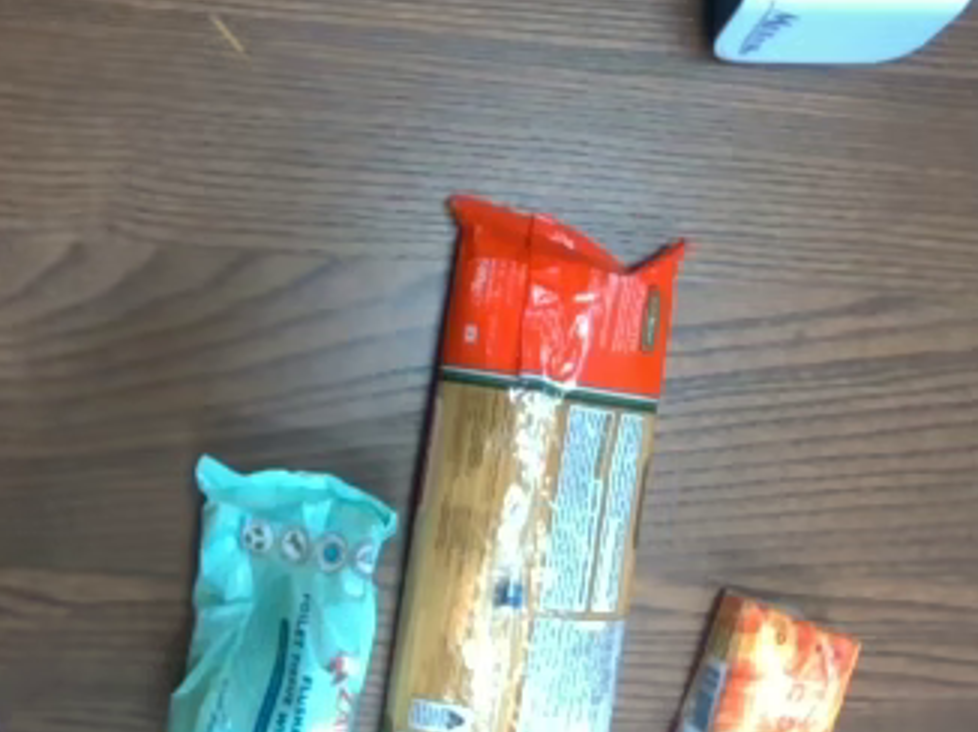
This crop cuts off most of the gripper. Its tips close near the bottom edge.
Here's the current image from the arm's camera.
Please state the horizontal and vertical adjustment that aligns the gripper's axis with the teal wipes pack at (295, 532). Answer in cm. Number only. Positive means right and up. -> [-7.3, -13.6]
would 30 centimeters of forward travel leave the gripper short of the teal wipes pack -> No.
